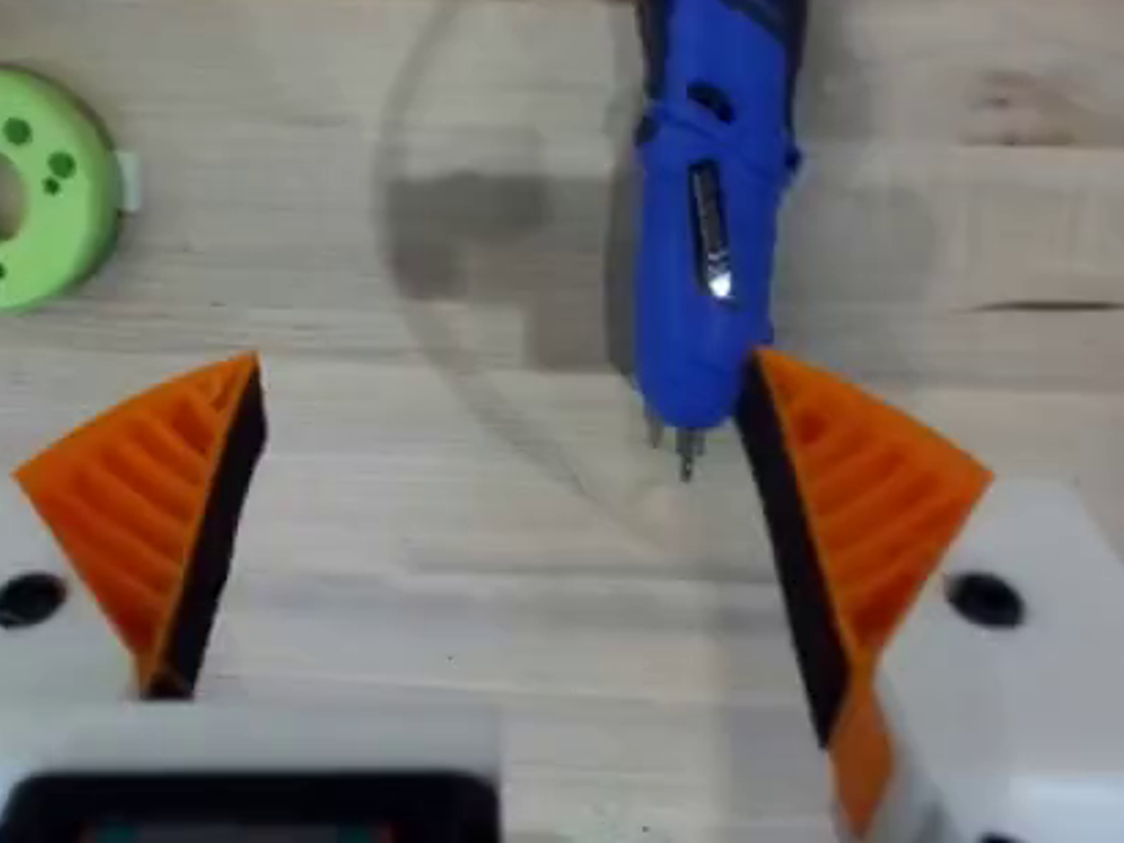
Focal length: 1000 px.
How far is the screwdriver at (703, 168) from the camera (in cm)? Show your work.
Real size ≈ 5.1 cm
Edge pixels: (637, 167), (793, 170)
Size in pixels = √((793 − 637)² + (170 − 167)²) = 156 px
Distance from the camera = focal length × real size / size in pixels = 1000 × 5.1 / 156 = 32.7 cm
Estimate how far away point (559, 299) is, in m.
0.38
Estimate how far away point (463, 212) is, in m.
0.37
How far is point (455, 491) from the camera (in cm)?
40.4
